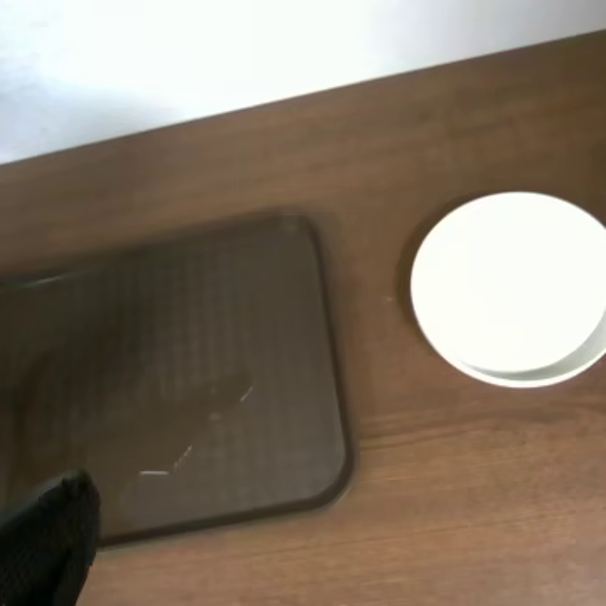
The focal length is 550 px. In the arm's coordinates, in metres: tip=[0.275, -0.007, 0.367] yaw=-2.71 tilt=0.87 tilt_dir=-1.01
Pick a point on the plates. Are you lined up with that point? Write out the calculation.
Plates: pixel (520, 288)
Spot straight below the gripper: (423, 542)
Gap right in the image ≈ 0.097 m
Gap up in the image ≈ 0.216 m
Image right, in the arm's axes = (cos(yaw), sin(yaw)) = (cos(-2.71), sin(-2.71)) = (-0.908, -0.418)
Image up, in the arm's axes = (-sin(yaw), cos(yaw)) = (0.418, -0.908)
Move = gap right · image right + gap up · image up = 0.097 · (-0.908, -0.418) + 0.216 · (0.418, -0.908) = (0.002, -0.237) m
Target = tip + move = (0.275, -0.007) + (0.002, -0.237) = (0.277, -0.244) m
Length of the move = √(0.002² + (-0.237)²) = 0.237 m
Lined up (within 0.02 m)? 0.237 ≥ 0.02, so no
